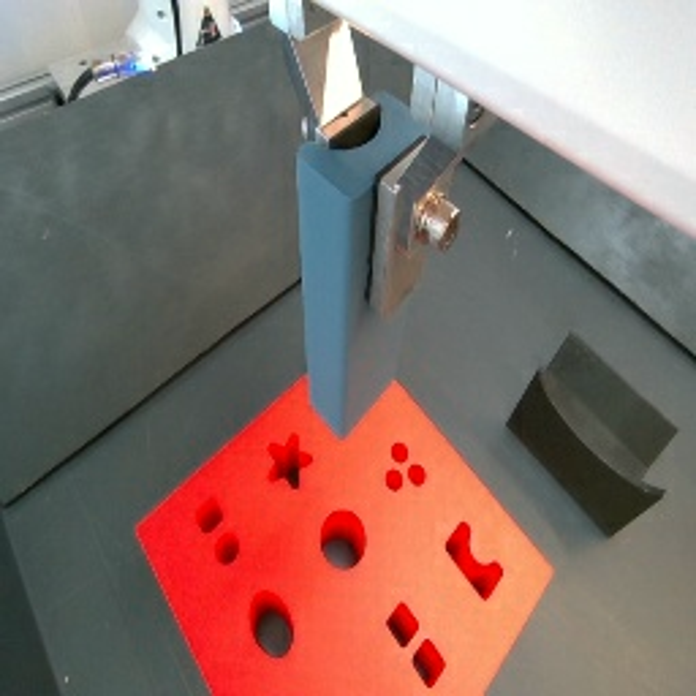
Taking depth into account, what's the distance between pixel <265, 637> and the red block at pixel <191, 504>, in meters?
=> 0.096 meters.
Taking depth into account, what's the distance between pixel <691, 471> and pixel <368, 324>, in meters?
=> 0.449 meters.
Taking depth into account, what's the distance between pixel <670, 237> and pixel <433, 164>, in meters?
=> 0.530 meters.
